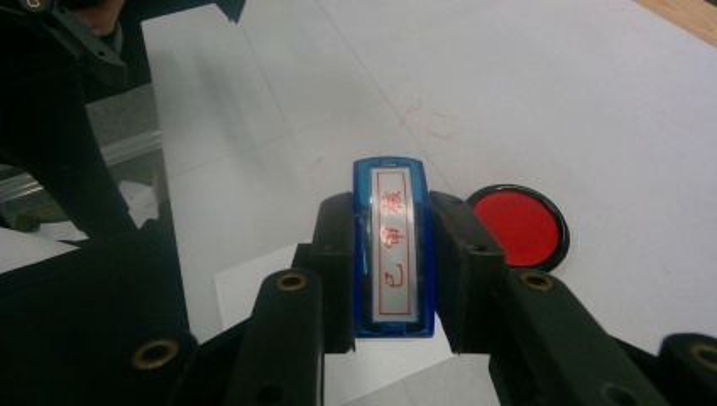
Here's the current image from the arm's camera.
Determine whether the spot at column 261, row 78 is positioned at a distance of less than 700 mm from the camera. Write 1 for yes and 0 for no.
1

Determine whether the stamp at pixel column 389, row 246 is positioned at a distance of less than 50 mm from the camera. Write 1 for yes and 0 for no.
0

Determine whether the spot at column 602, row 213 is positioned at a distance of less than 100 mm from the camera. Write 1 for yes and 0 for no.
0

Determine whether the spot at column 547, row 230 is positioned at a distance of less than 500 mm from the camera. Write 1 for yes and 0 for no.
1

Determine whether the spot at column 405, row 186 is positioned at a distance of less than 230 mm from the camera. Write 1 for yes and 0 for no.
1

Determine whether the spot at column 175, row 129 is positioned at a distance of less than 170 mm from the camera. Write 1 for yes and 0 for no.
0

